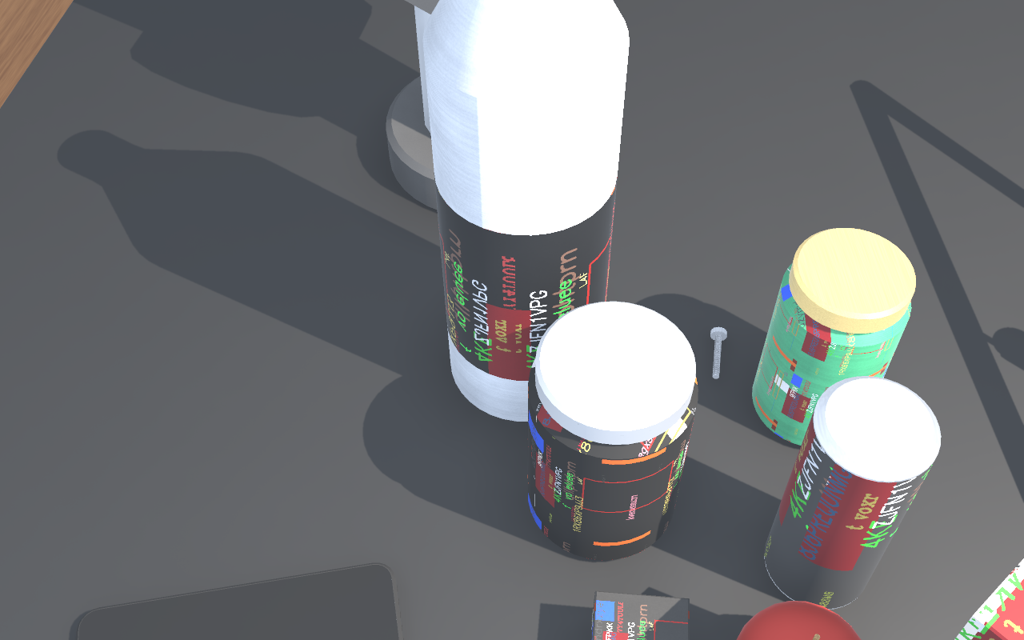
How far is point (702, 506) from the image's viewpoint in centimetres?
60.4

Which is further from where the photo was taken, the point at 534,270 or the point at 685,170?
the point at 685,170

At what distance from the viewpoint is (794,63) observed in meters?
0.829

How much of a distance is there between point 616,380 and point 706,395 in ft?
0.525

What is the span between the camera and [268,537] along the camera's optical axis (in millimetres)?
594

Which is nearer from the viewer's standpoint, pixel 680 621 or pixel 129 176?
pixel 680 621

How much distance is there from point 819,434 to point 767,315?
0.703ft

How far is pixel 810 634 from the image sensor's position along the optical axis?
19.67 inches

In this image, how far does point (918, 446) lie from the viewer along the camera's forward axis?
0.470 metres

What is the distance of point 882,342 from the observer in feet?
1.797

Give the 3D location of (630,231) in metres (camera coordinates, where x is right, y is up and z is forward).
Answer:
(0.076, 0.057, 0.727)

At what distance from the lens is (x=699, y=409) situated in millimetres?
642

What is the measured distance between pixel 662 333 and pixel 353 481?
0.656ft

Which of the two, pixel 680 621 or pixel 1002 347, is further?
pixel 1002 347

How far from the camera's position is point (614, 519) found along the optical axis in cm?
54.5

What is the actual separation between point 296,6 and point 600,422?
525 millimetres

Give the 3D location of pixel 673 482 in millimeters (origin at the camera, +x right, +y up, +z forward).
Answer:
(78, -78, 545)

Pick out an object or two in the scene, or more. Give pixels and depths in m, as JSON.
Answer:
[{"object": "bolt", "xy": [718, 338], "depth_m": 0.665}, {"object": "can", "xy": [850, 489], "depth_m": 0.475}]
